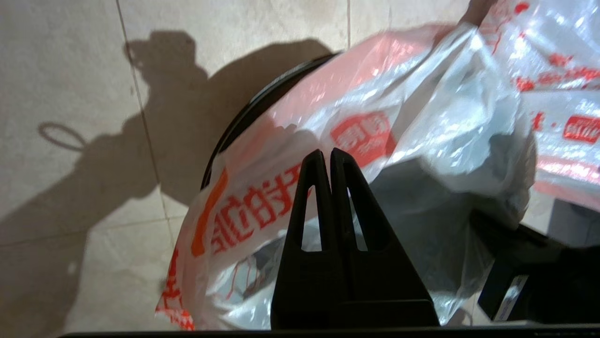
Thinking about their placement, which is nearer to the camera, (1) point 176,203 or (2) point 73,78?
(2) point 73,78

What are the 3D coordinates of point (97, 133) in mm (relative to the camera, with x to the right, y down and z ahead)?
(-276, -55, 411)

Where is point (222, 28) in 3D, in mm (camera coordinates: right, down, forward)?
(-109, -205, 427)

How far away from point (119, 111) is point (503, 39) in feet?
1.806

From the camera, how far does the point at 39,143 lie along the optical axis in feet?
1.290

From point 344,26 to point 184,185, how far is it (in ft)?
1.139

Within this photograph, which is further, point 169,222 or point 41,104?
point 169,222

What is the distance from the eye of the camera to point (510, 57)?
0.432m

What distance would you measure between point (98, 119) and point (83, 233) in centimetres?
17.3

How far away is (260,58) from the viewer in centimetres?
44.8

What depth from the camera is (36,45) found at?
0.374 m

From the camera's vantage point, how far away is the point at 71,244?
1.465 ft

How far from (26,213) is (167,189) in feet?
0.600

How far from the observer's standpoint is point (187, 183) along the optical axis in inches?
18.30

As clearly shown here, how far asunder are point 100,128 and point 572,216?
96.4 cm

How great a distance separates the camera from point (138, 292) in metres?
0.495

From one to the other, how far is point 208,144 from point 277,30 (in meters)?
0.196

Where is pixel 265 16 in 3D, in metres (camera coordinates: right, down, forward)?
(-0.051, -0.226, 0.435)

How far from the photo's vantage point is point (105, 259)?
46.7 cm

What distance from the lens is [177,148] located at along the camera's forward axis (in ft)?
1.467
